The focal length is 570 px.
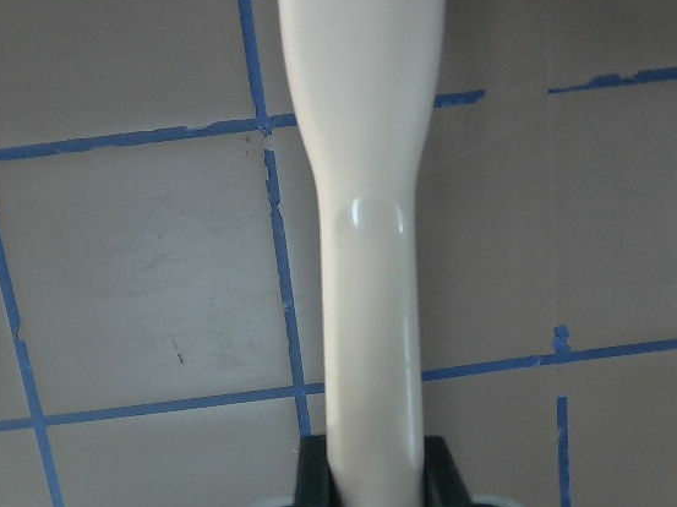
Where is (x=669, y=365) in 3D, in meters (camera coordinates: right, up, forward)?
(0.305, -0.104, 0.526)

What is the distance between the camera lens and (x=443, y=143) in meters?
0.479

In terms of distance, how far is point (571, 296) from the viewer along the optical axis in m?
0.509

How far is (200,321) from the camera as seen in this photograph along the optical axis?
1.634 ft

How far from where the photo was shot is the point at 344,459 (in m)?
0.127

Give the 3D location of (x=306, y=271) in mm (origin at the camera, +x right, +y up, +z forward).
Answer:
(-28, -16, 494)

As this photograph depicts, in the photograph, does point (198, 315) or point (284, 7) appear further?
point (198, 315)

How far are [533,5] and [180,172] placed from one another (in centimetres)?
31.5

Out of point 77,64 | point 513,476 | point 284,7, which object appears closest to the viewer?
point 284,7

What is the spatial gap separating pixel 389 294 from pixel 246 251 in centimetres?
37.9

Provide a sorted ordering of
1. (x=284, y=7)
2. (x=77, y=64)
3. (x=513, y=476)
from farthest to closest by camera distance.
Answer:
(x=513, y=476), (x=77, y=64), (x=284, y=7)

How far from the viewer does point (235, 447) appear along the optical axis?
52.2 cm

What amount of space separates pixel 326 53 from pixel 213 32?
14.95 inches

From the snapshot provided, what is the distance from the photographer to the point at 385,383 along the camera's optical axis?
121mm

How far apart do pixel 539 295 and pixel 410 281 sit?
1.380 feet

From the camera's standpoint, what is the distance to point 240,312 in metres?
0.498

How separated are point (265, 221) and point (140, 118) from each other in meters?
0.131

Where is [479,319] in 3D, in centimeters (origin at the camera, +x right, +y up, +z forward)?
(12.6, -5.9, 51.0)

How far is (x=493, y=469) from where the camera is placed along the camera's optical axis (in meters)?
0.538

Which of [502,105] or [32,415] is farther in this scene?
[32,415]

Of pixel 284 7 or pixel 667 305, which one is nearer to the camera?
pixel 284 7

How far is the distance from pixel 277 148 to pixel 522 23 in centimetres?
22.1

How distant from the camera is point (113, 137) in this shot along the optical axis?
46.6 centimetres
